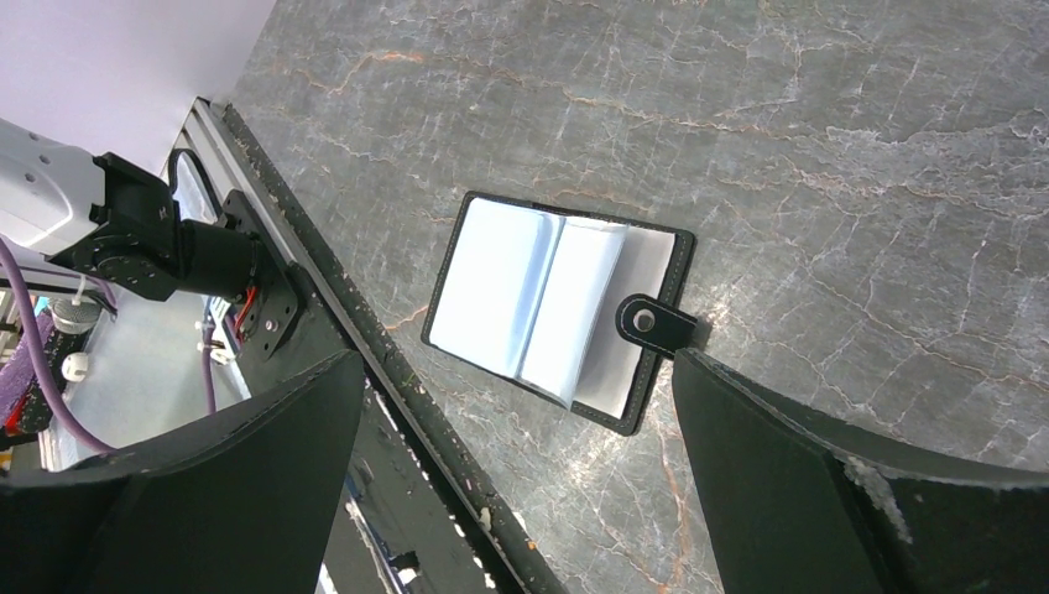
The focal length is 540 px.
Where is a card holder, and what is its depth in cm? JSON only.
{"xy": [544, 266], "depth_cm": 29.8}
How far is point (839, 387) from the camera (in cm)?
21.3
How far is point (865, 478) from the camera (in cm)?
6.6
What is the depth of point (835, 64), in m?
0.23
